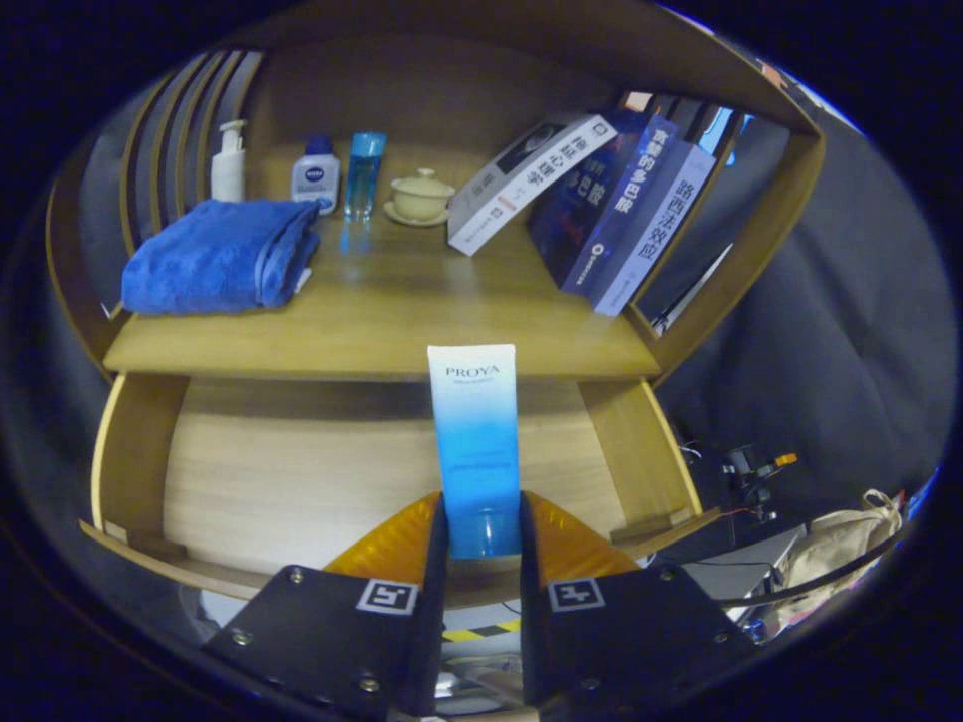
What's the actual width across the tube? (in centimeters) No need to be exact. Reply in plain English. Probably around 4 cm.
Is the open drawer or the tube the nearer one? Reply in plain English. I'd say the tube.
